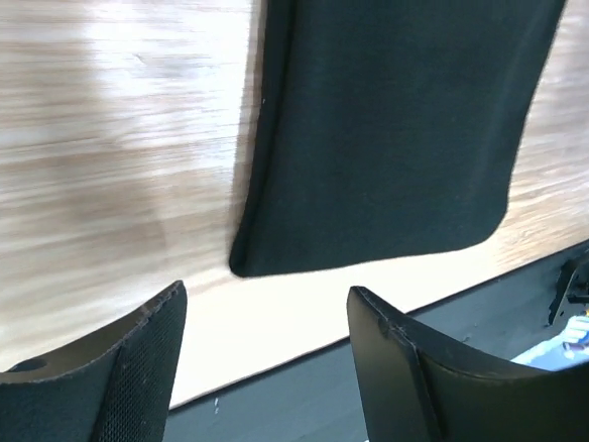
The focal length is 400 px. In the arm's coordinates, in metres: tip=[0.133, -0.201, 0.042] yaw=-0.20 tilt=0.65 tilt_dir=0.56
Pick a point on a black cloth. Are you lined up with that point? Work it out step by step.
Black cloth: pixel (396, 100)
Spot straight below the gripper: (236, 259)
Error right in the image ≈ 0.079 m
Error up in the image ≈ 0.063 m
Image right, in the arm's axes = (cos(yaw), sin(yaw)) = (cos(-0.20), sin(-0.20)) = (0.980, -0.199)
Image up, in the arm's axes = (-sin(yaw), cos(yaw)) = (0.199, 0.980)
Move = error right × image right + error up × image up = 0.079 × (0.980, -0.199) + 0.063 × (0.199, 0.980) = (0.090, 0.046) m
Goal = tip + move = (0.133, -0.201) + (0.090, 0.046) = (0.223, -0.155) m
Distance to move = √(0.090² + 0.046²) = 0.101 m
Lined up (within 0.02 m)? 0.101 ≥ 0.02, so no
